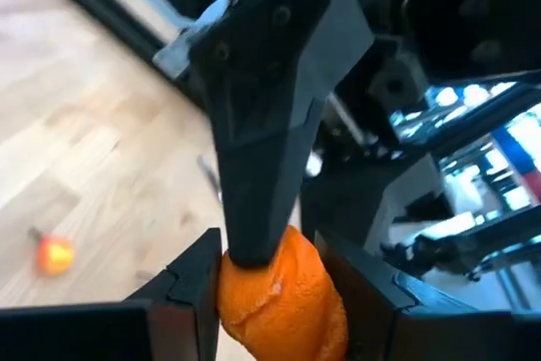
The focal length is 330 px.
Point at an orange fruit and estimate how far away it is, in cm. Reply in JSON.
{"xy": [280, 304], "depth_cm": 7.8}
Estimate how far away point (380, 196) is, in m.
0.12
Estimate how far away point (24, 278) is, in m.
0.28
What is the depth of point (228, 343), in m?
0.38
